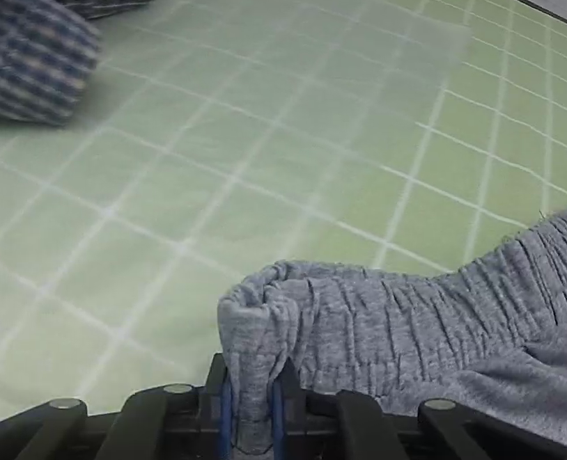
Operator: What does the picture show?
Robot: A black gripper pinches ribbed gray fabric above a green surface with white grid lines, with a blue checkered item in the top left corner.
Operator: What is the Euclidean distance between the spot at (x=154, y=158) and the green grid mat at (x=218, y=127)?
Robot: 3.9cm
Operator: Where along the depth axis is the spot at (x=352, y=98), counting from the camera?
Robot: 29.2cm
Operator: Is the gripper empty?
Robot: No, it is holding some gray fabric.
